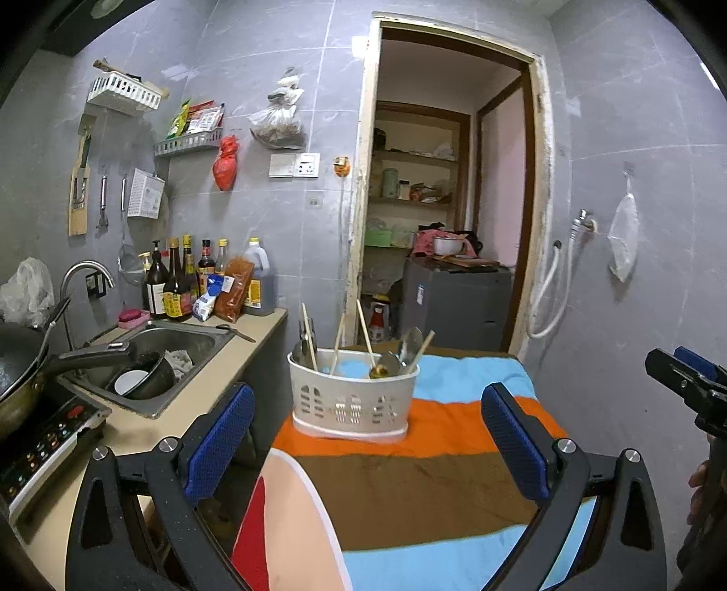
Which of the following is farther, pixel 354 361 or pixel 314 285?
pixel 314 285

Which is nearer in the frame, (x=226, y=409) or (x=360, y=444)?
(x=226, y=409)

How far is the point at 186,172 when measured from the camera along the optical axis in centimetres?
81.6

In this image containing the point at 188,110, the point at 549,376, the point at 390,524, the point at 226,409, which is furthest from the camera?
the point at 549,376

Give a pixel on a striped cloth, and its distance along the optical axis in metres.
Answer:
[436, 482], 0.319 metres

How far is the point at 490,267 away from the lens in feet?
4.64

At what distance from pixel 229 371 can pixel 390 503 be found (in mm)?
434

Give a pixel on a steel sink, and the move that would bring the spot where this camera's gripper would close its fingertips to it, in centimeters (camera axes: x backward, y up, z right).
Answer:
(168,337), offset (-59.0, -6.3, -62.2)

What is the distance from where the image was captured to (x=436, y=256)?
1.64 metres

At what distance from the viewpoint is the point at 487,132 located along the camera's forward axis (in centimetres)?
162.5

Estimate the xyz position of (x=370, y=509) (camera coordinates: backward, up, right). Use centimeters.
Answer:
(-27.7, -24.9, 0.7)

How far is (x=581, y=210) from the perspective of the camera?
715mm

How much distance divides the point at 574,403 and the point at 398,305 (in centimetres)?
135.8

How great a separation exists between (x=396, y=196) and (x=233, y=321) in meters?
1.71

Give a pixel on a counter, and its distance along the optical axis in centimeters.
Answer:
[191, 400], 42.9 centimeters

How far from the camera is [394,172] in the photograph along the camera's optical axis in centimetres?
204.7

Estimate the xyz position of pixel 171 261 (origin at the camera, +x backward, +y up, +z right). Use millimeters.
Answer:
(-720, 143, -614)

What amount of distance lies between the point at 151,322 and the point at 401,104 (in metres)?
2.22

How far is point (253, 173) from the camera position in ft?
2.75

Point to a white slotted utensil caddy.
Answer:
(352,400)

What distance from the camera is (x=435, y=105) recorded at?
1787 mm
